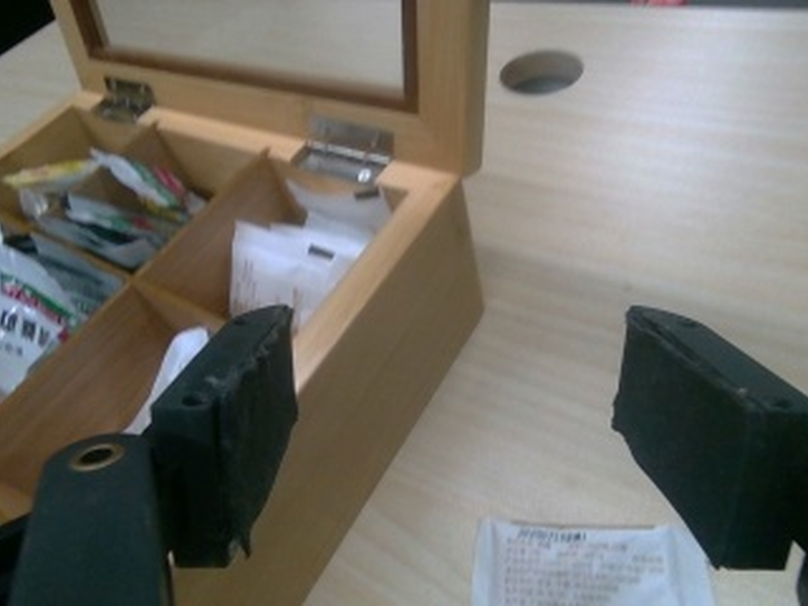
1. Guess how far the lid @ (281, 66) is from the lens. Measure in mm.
roughly 208 millimetres
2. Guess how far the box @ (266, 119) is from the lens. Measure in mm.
roughly 216 millimetres
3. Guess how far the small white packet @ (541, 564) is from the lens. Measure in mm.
roughly 171 millimetres
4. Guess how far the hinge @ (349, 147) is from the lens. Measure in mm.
roughly 199 millimetres
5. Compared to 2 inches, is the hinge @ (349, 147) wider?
nope
